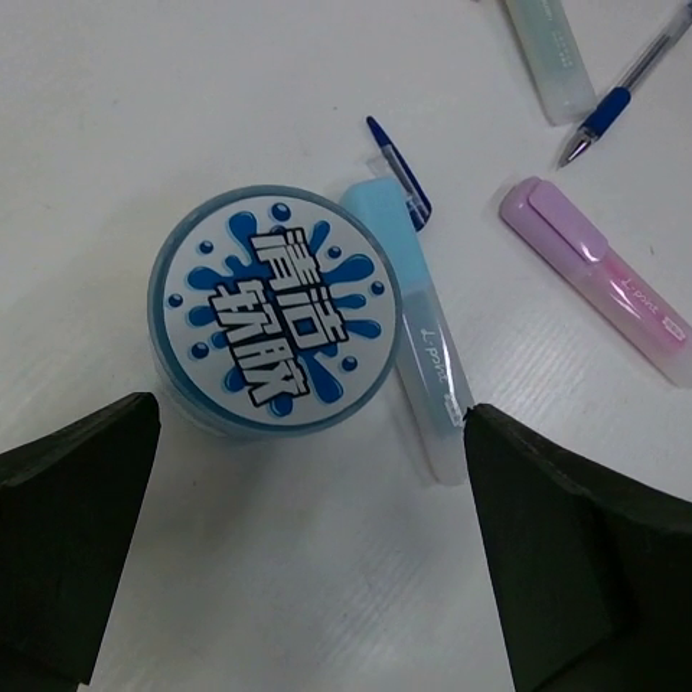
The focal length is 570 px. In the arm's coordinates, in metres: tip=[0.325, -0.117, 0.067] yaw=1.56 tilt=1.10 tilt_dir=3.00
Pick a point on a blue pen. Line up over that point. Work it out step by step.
Blue pen: at (617, 100)
Going straight down, the gripper lands at: (308, 414)
Offset right in the image ≈ 0.153 m
Offset up in the image ≈ 0.155 m
Image right, in the arm's axes = (cos(yaw), sin(yaw)) = (cos(1.56), sin(1.56)) = (0.011, 1.000)
Image up, in the arm's axes = (-sin(yaw), cos(yaw)) = (-1.000, 0.011)
Move = offset right × image right + offset up × image up = 0.153 × (0.011, 1.000) + 0.155 × (-1.000, 0.011) = (-0.153, 0.155) m
New position = tip + move = (0.325, -0.117) + (-0.153, 0.155) = (0.172, 0.038) m
Distance to move = √((-0.153)² + 0.155²) = 0.218 m
Already lined up (within 0.02 m)? 0.218 ≥ 0.02, so no
